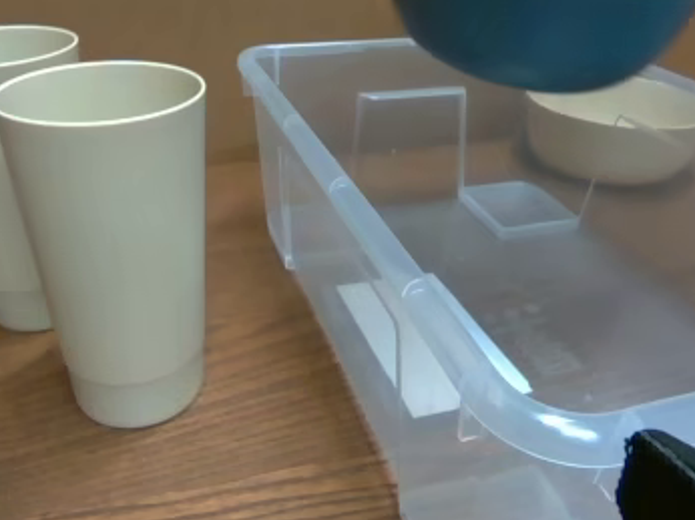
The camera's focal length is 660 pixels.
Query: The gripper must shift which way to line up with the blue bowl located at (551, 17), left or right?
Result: right
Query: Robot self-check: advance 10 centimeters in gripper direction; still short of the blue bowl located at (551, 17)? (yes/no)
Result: yes
